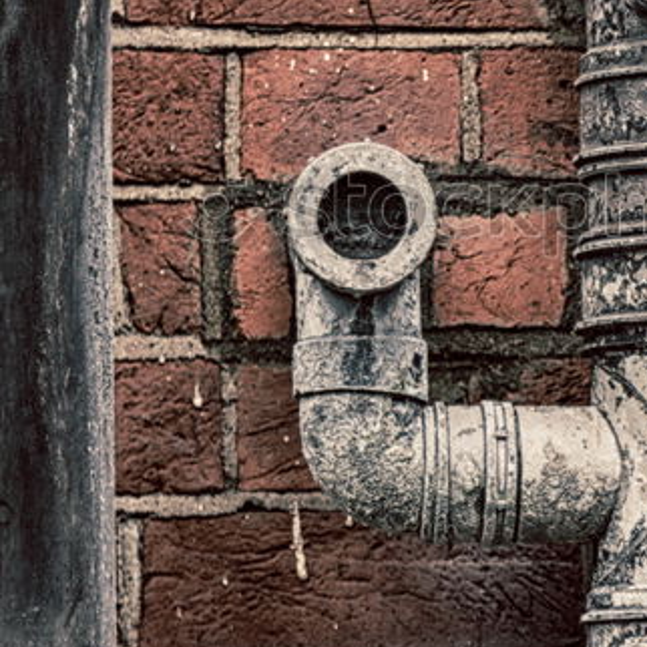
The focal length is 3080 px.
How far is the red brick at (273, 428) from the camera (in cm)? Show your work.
Edge pixels: (266, 366), (273, 491)
Real span ≈ 8.6 cm
Apparent span = √((273 − 266)² + (491 − 366)²) = 125 px
Distance from the camera = focal length × real span ÷ apparent span = 3080 × 8.6 ÷ 125 = 211.9 cm
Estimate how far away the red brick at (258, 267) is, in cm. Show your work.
Edge pixels: (257, 208), (264, 340)
Real span ≈ 9.2 cm
Apparent span = √((264 − 257)² + (340 − 208)²) = 132 px
Distance from the camera = focal length × real span ÷ apparent span = 3080 × 9.2 ÷ 132 = 214.7 cm
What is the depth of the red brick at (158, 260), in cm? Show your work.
Edge pixels: (157, 202), (161, 335)
Real span ≈ 9.3 cm
Apparent span = √((161 − 157)² + (335 − 202)²) = 133 px
Distance from the camera = focal length × real span ÷ apparent span = 3080 × 9.3 ÷ 133 = 215.4 cm
